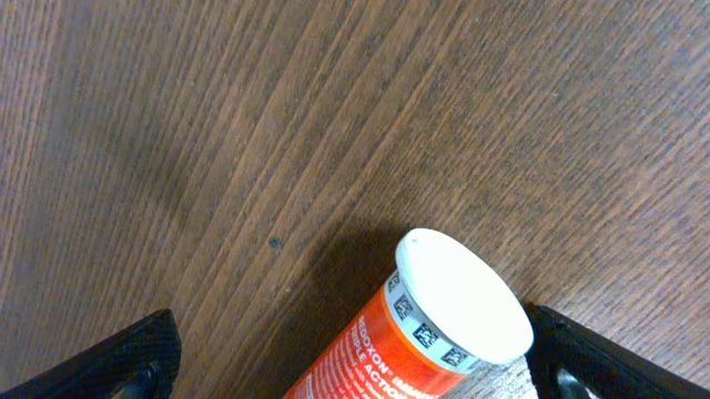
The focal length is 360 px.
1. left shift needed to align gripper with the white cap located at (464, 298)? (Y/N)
N
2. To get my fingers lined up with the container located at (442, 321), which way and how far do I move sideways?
Estimate: 18 mm to the right.
